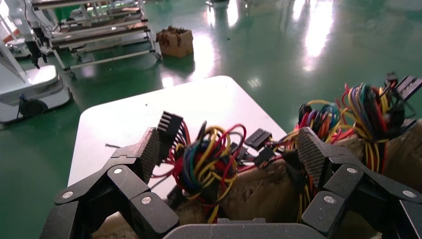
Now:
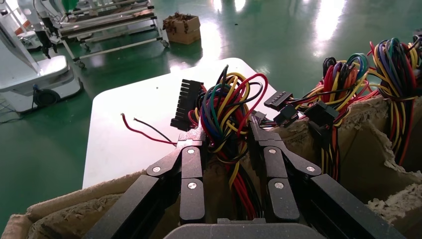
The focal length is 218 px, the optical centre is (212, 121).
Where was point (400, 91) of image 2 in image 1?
[372, 134]
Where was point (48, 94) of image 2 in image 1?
[35, 104]
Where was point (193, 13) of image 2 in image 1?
[186, 26]
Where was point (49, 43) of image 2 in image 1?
[38, 53]
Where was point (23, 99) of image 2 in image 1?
[8, 109]
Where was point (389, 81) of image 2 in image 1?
[362, 124]
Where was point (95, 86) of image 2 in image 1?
[85, 97]
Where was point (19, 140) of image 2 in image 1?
[0, 152]
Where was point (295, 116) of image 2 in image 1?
[273, 158]
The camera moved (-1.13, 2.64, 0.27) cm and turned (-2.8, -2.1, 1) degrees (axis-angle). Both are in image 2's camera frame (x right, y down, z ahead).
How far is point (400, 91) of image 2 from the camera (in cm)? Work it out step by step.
Same point in image 1: (372, 134)
Lens distortion: small
Corrected for the turn = (372, 134) rotated by (2.8, 2.1, -1) degrees = (385, 121)
Shift in y = 121 − 91 = 30 px
Pixels from centre = 121 − 121 = 0 px
Depth = (focal length × move down − pixels from centre × move ahead) ÷ shift = (218 × 2.64 − 0 × 0.27) ÷ 30 = (575.52 − 0) ÷ 30 = 575.52 ÷ 30 = 19.2 cm
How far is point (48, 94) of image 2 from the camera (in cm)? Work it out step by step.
Same point in image 1: (35, 104)
Lens distortion: small
Corrected for the turn = (35, 104) rotated by (2.8, 2.1, -1) degrees = (47, 97)
Shift in y = 97 − 94 = 3 px, too small to triangulate
Depth ≈ 188.8 cm
